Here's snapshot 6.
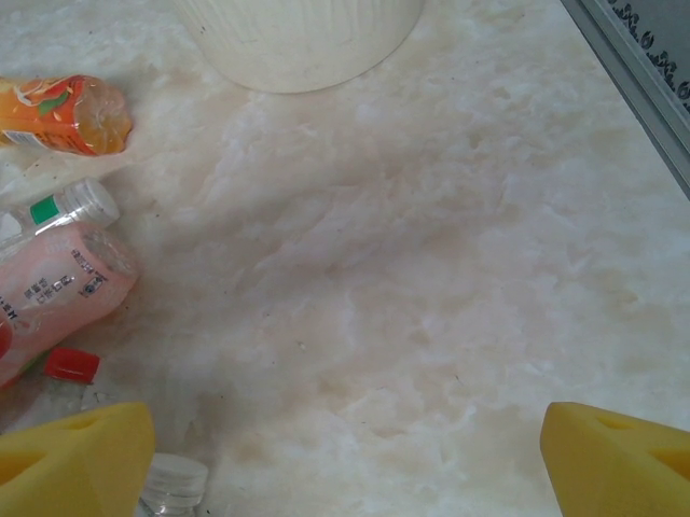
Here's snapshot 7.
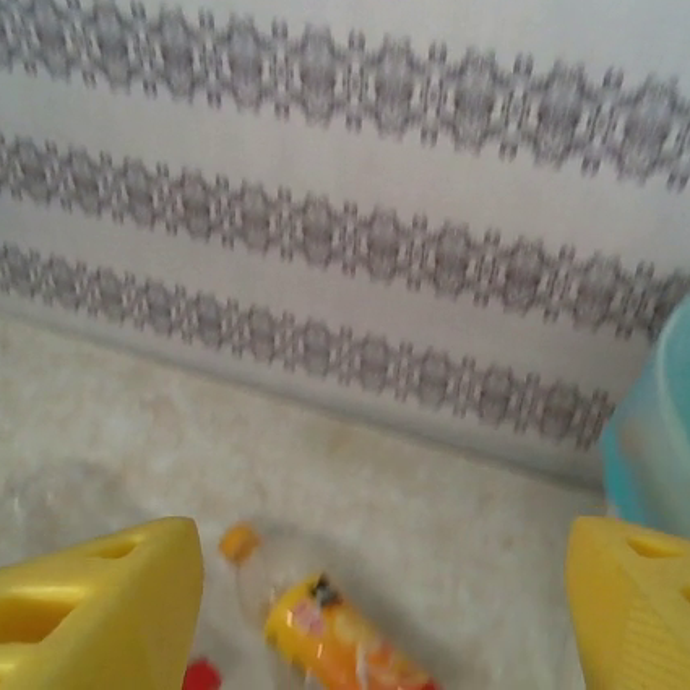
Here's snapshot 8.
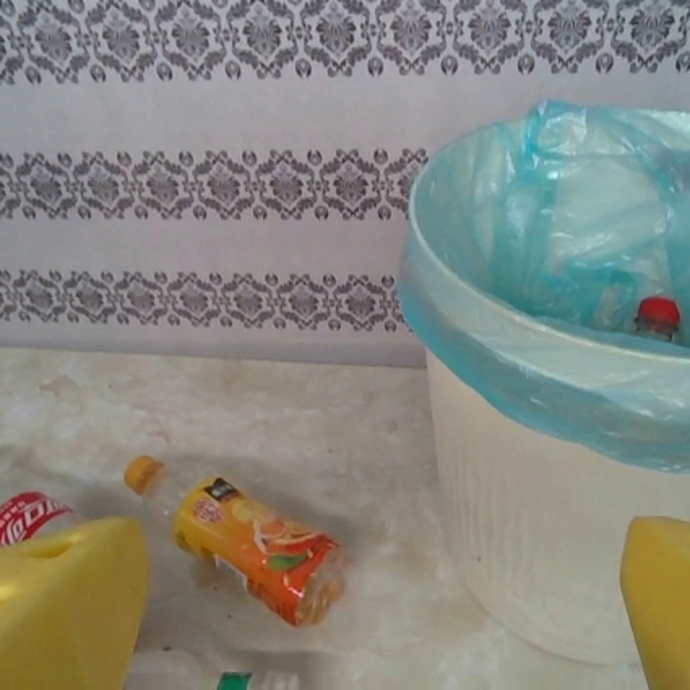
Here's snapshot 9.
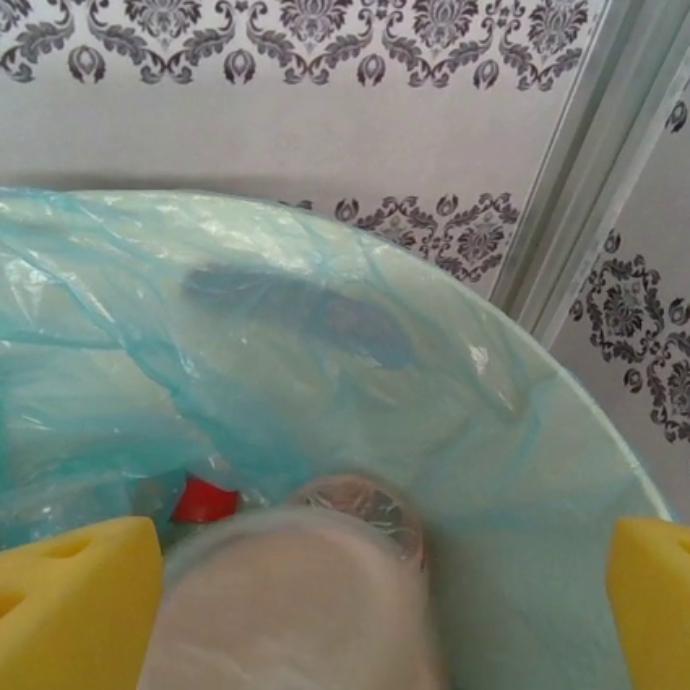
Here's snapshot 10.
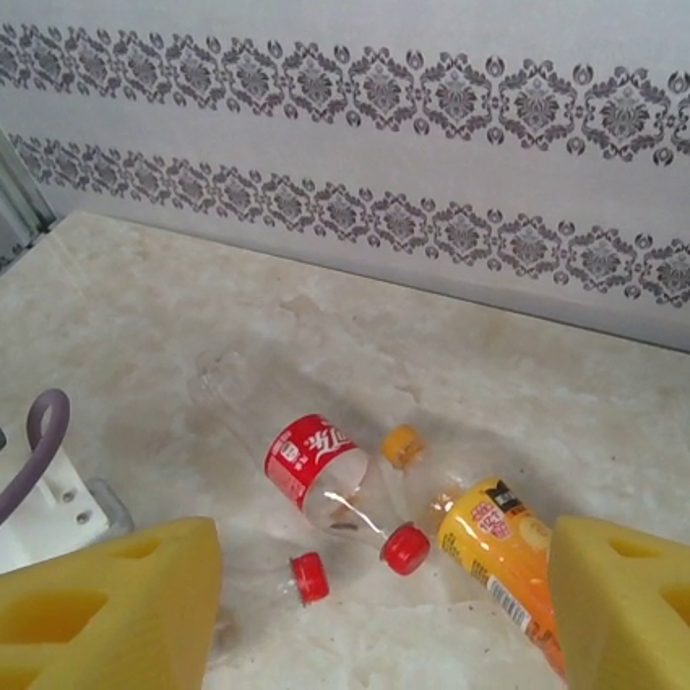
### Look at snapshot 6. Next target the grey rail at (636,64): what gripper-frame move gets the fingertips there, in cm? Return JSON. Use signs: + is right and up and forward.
{"right_cm": 25.8, "up_cm": 6.9, "forward_cm": 34.0}

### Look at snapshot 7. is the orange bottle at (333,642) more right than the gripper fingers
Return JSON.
{"value": false}

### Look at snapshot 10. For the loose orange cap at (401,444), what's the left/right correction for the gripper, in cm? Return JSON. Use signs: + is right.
{"right_cm": 1.5}

